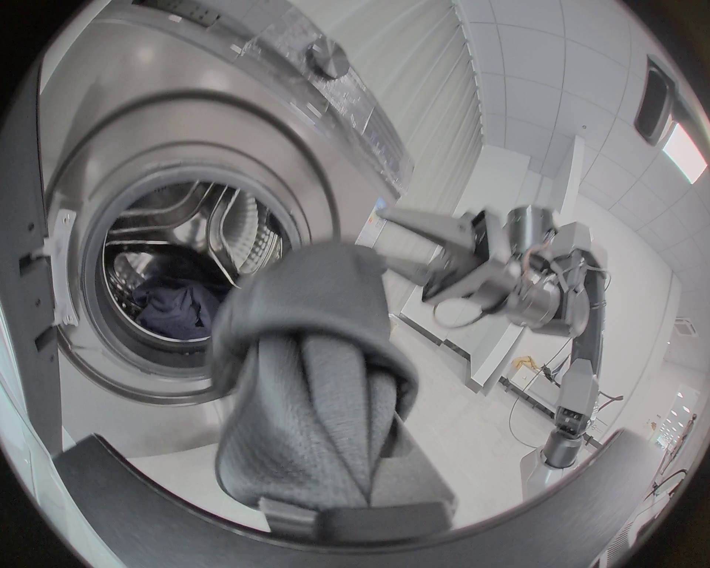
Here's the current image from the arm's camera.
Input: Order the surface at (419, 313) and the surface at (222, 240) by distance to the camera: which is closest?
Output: Looks like the surface at (222, 240).
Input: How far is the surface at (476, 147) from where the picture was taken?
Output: The surface at (476, 147) sits about 193.1 centimetres away.
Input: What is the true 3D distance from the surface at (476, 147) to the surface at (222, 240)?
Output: It comes to 298.6 centimetres.
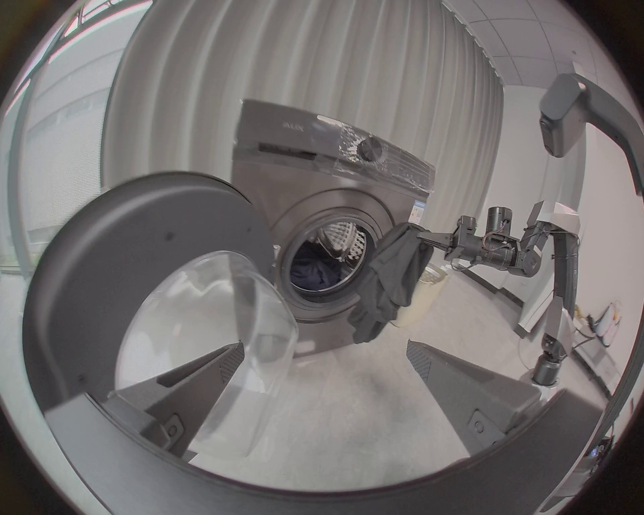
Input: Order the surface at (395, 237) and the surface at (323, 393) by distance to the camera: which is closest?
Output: Looks like the surface at (395, 237).
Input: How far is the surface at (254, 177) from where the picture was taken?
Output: The surface at (254, 177) sits about 31.4 centimetres away.
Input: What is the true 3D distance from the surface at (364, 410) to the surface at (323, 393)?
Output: It comes to 17.3 centimetres.
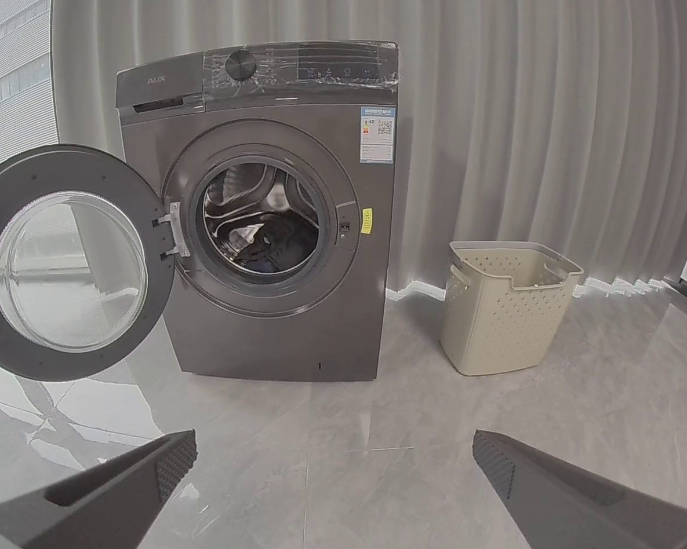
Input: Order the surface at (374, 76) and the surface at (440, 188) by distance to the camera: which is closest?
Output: Looks like the surface at (374, 76).
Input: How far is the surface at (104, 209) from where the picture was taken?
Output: The surface at (104, 209) sits about 46.0 centimetres away.
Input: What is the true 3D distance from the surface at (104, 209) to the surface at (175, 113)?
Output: It comes to 23.8 centimetres.
